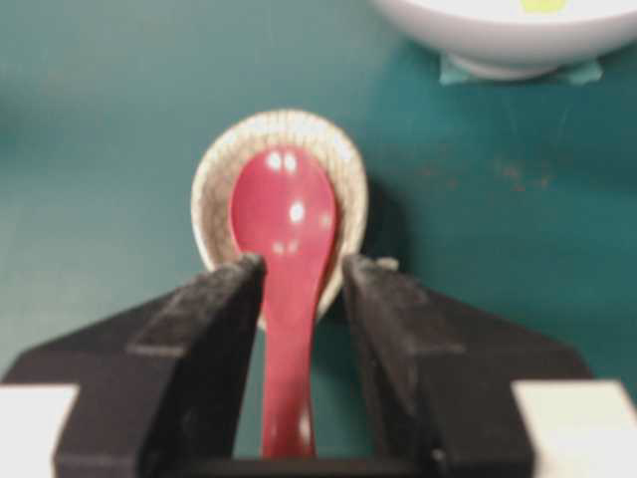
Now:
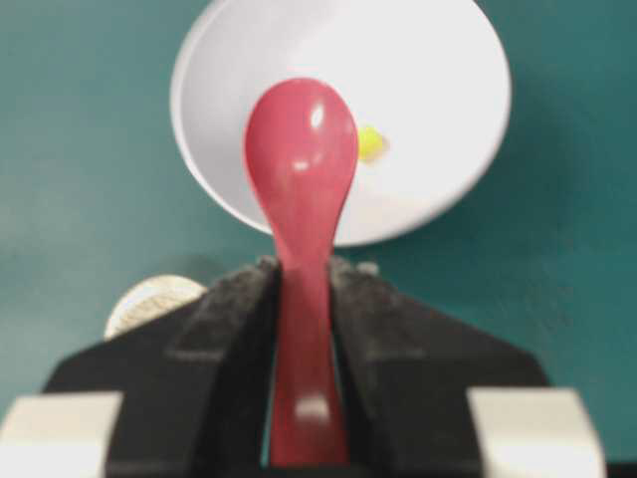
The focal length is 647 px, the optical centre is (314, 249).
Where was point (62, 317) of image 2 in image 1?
[137, 185]
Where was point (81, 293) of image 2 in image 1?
[166, 161]
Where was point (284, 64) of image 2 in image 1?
out of view
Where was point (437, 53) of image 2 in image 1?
out of view
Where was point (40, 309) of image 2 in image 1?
[113, 174]
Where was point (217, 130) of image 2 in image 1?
out of view
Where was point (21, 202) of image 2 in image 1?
[118, 68]
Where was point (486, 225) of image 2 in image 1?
out of view
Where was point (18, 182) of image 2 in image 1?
[119, 49]
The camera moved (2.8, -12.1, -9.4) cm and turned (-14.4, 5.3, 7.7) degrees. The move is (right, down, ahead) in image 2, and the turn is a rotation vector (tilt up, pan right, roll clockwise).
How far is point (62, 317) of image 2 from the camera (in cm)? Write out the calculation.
In image 1: (137, 185)
Lens distortion: small
Without the rotation = (137, 185) rotated by (14.4, -5.3, -7.7) degrees = (40, 40)
Shift in y = 40 − 317 = -277 px
Pixels from centre = 40 − 249 = -209 px
Depth = (focal length × move down − pixels from centre × move ahead) / shift = (647 × (-12.1) − (-209) × (-9.4)) / (-277) = (-7828.7 − 1964.6) / (-277) = -9793.3 / (-277) = 35.4 cm
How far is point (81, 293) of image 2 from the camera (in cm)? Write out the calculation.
In image 1: (166, 161)
Lens distortion: small
Without the rotation = (166, 161) rotated by (14.4, -5.3, -7.7) degrees = (66, 9)
Shift in y = 9 − 293 = -284 px
Pixels from centre = 9 − 249 = -240 px
Depth = (focal length × move down − pixels from centre × move ahead) / shift = (647 × (-12.1) − (-240) × (-9.4)) / (-284) = (-7828.7 − 2256) / (-284) = -10084.7 / (-284) = 35.5 cm
